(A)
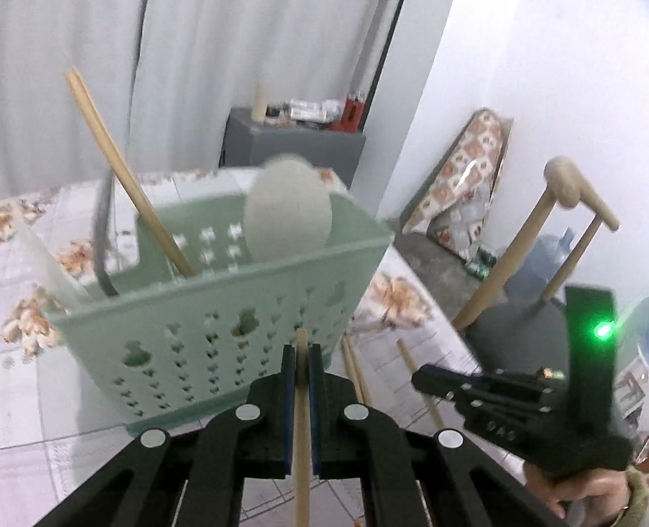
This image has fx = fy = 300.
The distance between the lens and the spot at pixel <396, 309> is 33.6cm.
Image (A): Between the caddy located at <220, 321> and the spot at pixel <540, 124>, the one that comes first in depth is the caddy located at <220, 321>.
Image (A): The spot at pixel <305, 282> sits 14.9cm from the camera.
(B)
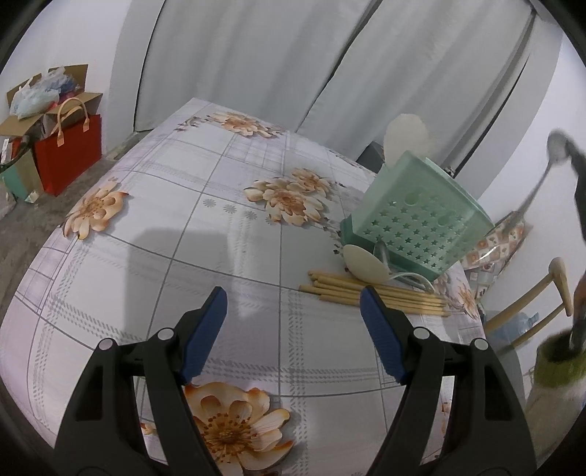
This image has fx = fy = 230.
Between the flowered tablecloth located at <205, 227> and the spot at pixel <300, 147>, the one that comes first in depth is the flowered tablecloth located at <205, 227>.
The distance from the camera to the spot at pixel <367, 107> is 104.4cm.
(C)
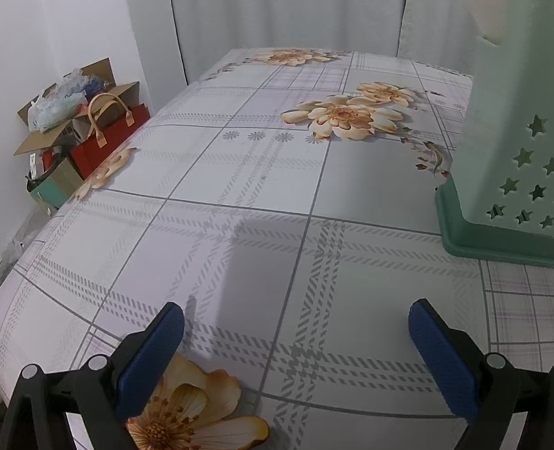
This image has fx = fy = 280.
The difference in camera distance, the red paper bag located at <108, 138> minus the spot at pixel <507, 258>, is 74.3cm.
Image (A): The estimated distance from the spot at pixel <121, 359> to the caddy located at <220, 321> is 5.1cm.
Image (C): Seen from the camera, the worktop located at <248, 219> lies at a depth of 15.6cm.
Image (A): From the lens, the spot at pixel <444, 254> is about 142.8cm away.
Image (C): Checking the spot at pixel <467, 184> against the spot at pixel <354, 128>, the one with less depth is the spot at pixel <467, 184>.
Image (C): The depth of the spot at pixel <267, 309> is 11.9cm.
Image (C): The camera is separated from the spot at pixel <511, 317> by 9.5cm.
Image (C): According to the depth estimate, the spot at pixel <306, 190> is 16.8cm from the camera.
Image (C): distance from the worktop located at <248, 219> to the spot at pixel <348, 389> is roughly 10.2cm
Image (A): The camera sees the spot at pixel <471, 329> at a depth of 45.3cm.
